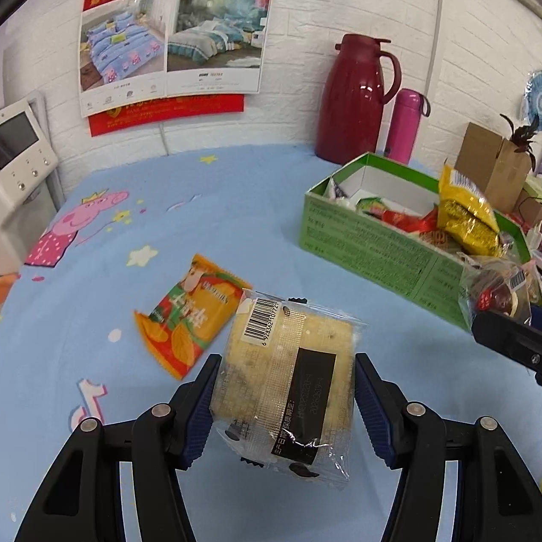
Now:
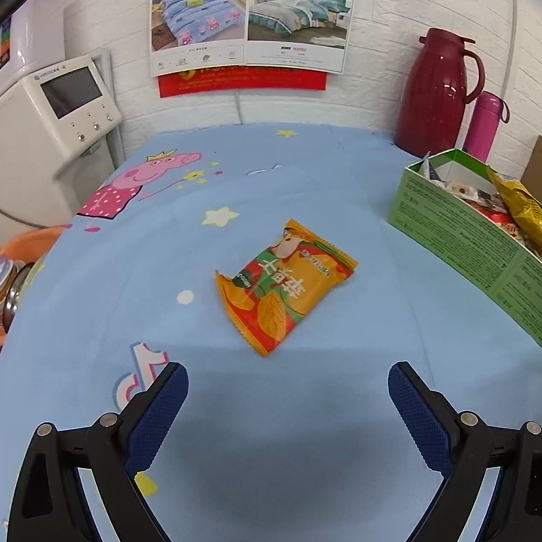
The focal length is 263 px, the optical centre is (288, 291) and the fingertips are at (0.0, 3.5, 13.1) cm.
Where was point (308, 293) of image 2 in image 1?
[209, 320]
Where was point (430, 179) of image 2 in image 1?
[335, 197]
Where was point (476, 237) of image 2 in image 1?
[387, 249]
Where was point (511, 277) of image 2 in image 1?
[430, 281]
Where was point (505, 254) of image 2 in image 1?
[420, 261]
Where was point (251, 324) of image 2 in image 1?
[167, 354]
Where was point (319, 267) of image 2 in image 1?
[218, 296]
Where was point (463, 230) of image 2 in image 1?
[372, 244]
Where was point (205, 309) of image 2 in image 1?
[131, 344]
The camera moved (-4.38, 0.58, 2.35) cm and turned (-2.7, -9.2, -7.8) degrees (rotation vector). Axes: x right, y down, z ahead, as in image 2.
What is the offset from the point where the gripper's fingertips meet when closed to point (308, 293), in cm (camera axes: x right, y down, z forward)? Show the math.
Match in image 1: (209, 320)
Lens distortion: small
With the camera's turn undone = (209, 320) rotated by (2.7, 9.2, 7.8) degrees = (251, 299)
Disparity in x = 251 - 308 = -57 px
Pixels from centre = 251 - 288 = -37 px
Depth = (focal length * move right - pixels from centre * move ahead) / disparity = (263 * (-4.38) - (-37) * 2.35) / (-57) = (-1151.94 - (-86.95)) / (-57) = -1064.99 / (-57) = 18.7 cm
Right of the camera = (x - centre x) * depth / focal length = (308 - 288) * 18.7 / 263 = 1.4 cm
Down from the camera = (y - centre y) * depth / focal length = (293 - 291) * 18.7 / 263 = 0.1 cm
Offset = (right, down, depth) - fingertips = (1.4, 0.1, 18.7) - (0.0, 3.5, 13.1) = (1.4, -3.4, 5.6) cm
Between the fingers? no
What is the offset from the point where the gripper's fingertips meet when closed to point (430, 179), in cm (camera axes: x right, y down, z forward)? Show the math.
Match in image 1: (335, 197)
Lens distortion: too large to triangulate
Depth: about 21.9 cm
Right of the camera: about 14.4 cm
Down from the camera: about -11.3 cm
Offset = (right, down, depth) - fingertips = (14.4, -11.3, 21.9) - (0.0, 3.5, 13.1) = (14.4, -14.8, 8.8) cm
Between the fingers? no
